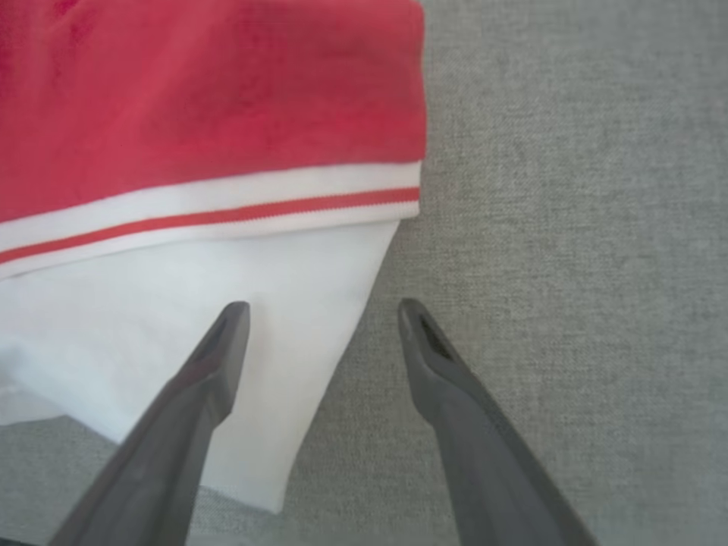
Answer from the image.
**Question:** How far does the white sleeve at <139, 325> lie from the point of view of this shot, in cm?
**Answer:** The depth is 11 cm.

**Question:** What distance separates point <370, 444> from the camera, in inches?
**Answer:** About 4 in.

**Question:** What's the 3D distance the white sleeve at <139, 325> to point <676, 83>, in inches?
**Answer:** Around 7 in, point to point.

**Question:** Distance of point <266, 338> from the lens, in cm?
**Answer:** It's roughly 11 cm from the lens.

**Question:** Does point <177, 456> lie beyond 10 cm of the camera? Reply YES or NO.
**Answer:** NO.

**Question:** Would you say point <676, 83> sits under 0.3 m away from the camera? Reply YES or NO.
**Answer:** YES.

